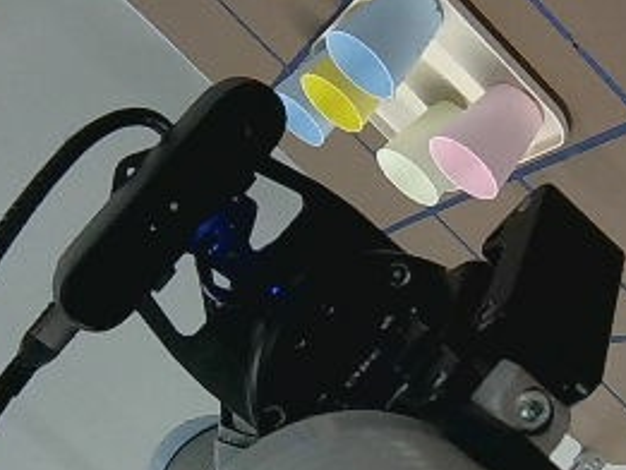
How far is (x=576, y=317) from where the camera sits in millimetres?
293

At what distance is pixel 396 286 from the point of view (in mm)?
311

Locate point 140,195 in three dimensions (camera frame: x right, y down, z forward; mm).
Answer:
(-49, -11, 323)

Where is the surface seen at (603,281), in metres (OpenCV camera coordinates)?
(0.080, 0.013, 0.305)

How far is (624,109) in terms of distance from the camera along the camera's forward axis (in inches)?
35.69

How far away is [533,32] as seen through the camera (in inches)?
35.91

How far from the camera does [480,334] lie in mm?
285

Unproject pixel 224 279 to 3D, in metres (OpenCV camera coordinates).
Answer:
(-0.027, 0.013, 0.336)

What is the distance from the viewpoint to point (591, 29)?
85.7 centimetres

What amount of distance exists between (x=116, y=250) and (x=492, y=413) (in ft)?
0.386

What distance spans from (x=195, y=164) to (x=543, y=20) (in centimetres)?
62.5

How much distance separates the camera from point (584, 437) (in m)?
1.582

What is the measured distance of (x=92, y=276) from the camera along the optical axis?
1.043ft

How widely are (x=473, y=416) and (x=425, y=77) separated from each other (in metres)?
0.839

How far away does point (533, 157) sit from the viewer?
3.414ft
